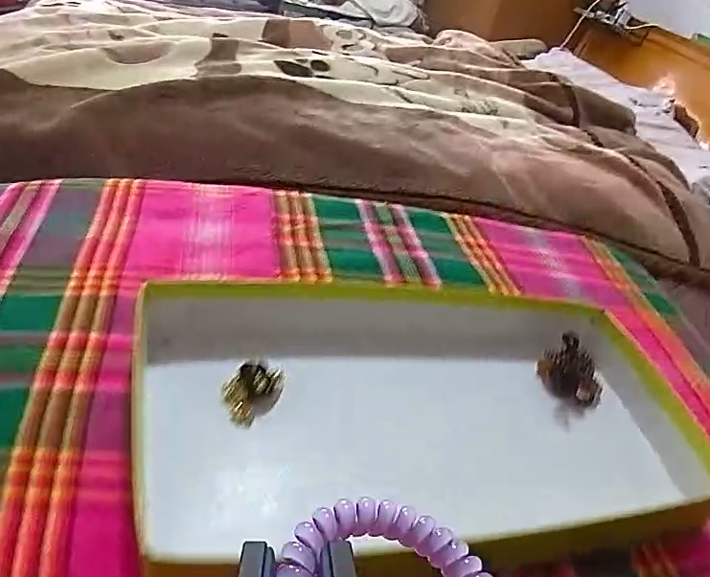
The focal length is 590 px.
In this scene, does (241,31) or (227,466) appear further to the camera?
(241,31)

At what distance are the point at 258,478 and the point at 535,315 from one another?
0.655ft

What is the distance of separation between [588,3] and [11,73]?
7.015ft

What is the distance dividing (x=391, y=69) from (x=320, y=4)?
1.566 m

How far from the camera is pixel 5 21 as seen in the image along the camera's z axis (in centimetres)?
96.4

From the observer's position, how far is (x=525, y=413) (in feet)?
0.973

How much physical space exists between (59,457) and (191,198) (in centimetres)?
25.0

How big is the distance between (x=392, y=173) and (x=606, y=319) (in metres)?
0.481

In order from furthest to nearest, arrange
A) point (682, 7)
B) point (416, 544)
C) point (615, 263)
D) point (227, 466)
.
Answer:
point (682, 7) > point (615, 263) > point (227, 466) > point (416, 544)

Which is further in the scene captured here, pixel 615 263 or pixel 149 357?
pixel 615 263

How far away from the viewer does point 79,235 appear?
0.351 m

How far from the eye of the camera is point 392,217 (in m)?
0.463

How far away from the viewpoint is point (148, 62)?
0.904m

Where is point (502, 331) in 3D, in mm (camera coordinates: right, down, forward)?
(87, 23, 340)

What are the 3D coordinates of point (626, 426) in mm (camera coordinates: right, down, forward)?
(160, 73, 312)

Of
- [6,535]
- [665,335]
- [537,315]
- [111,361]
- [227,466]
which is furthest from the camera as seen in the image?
[665,335]

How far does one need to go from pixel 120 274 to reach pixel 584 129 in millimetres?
1306

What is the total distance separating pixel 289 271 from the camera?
1.192 ft

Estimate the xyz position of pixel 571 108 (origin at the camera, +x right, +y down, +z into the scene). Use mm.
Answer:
(543, -469, 1376)

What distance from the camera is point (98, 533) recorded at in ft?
0.605

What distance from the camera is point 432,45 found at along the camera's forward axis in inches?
57.74

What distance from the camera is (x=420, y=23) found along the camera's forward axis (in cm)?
259.0

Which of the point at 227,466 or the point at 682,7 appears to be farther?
the point at 682,7
